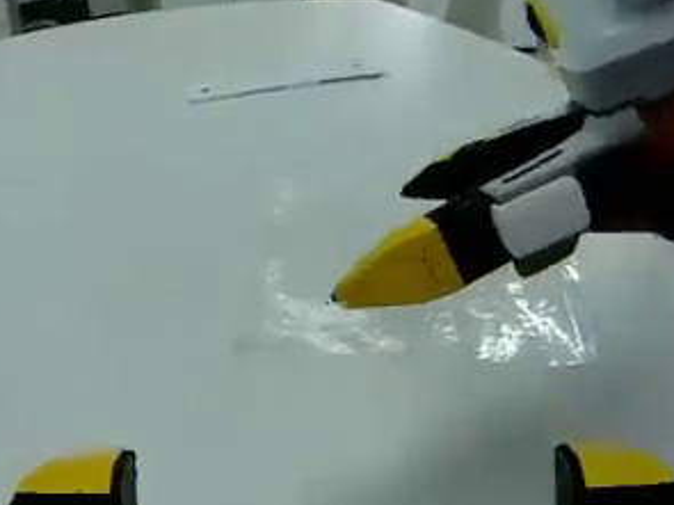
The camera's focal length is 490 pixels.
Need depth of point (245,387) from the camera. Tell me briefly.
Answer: That's 25 centimeters.
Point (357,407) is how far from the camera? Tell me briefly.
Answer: 24 centimeters.
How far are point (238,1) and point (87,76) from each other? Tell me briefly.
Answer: roughly 215 centimeters
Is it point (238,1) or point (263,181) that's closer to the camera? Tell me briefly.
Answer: The closer one is point (263,181).
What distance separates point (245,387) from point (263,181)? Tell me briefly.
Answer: The distance is about 21 centimeters.
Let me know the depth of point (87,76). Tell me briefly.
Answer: Point (87,76) sits about 60 centimeters away.
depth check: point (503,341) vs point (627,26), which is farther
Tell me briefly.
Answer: Point (503,341).
